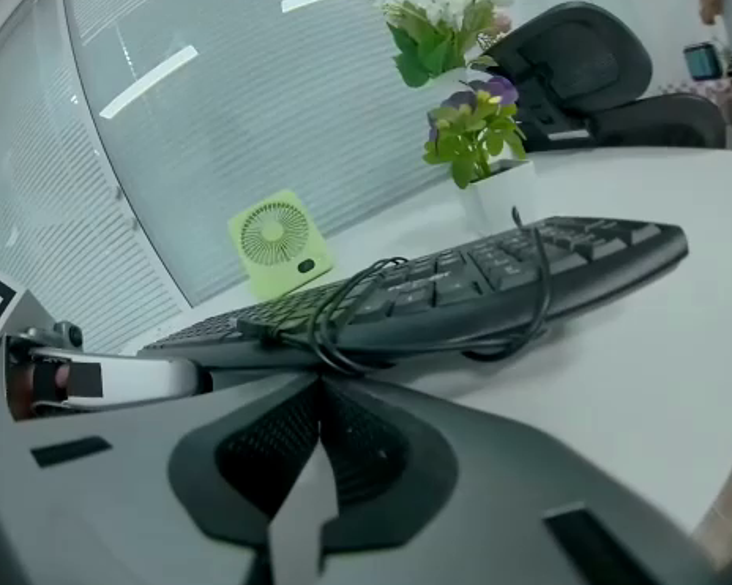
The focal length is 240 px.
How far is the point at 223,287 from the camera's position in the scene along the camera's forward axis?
54.6 cm

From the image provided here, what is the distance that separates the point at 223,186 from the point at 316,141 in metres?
0.249

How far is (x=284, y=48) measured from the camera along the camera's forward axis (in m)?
0.358

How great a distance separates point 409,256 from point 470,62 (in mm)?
388

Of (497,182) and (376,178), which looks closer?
(497,182)

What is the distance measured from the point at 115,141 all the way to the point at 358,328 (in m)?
0.747

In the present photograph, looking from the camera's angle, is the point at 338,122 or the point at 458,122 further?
the point at 338,122

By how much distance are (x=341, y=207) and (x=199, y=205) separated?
1.156ft

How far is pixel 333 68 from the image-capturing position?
16.12 inches

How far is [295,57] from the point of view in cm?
37.5

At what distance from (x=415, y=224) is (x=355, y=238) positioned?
12.3cm

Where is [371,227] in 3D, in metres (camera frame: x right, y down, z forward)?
(0.013, -0.128, 0.467)

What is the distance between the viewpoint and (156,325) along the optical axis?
1.690ft

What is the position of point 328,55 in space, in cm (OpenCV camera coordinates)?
(-6.1, -55.0, 39.3)

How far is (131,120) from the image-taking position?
12.21 inches

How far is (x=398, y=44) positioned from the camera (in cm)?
26.1

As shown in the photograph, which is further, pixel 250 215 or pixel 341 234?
pixel 341 234

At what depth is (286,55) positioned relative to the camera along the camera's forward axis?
14.48 inches

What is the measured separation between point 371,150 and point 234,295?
0.465m

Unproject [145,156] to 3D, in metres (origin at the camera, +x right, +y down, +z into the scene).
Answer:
(-0.523, -0.318, 0.362)

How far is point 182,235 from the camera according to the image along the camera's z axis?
1.530 feet
